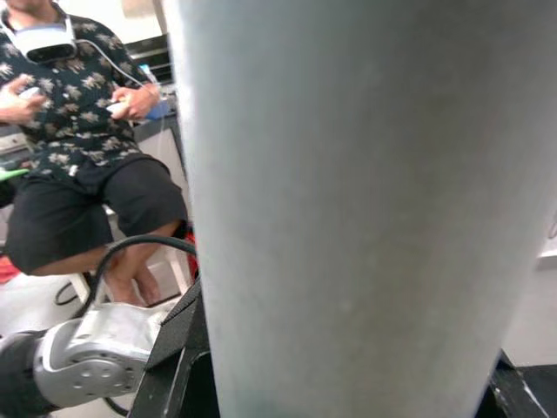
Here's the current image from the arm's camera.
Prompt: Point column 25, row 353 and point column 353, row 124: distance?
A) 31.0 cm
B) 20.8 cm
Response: A

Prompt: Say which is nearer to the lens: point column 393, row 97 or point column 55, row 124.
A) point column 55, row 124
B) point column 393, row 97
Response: B

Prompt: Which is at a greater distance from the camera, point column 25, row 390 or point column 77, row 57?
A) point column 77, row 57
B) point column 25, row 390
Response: A

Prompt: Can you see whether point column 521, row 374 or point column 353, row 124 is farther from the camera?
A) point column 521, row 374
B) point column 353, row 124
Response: A

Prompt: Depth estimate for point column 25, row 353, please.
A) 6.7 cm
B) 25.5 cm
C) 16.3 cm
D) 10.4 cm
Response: B

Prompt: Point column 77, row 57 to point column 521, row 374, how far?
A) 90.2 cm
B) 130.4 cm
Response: B

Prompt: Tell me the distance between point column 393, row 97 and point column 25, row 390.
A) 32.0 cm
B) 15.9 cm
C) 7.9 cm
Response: A

